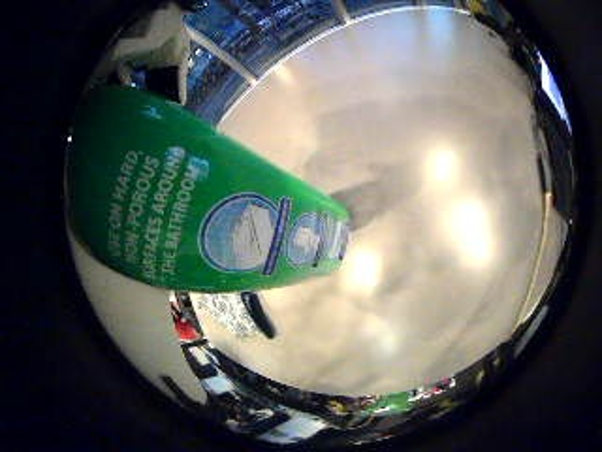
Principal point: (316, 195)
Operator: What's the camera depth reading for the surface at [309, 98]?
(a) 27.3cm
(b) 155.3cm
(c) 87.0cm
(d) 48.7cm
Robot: (a) 27.3cm
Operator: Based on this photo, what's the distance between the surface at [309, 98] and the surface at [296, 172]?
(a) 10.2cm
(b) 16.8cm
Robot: (b) 16.8cm
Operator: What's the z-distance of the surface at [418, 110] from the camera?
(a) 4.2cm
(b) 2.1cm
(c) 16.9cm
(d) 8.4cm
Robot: (c) 16.9cm
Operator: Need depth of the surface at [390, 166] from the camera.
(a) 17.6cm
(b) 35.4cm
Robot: (a) 17.6cm
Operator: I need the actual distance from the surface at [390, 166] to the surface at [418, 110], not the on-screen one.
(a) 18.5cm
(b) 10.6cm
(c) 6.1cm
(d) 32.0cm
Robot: (b) 10.6cm
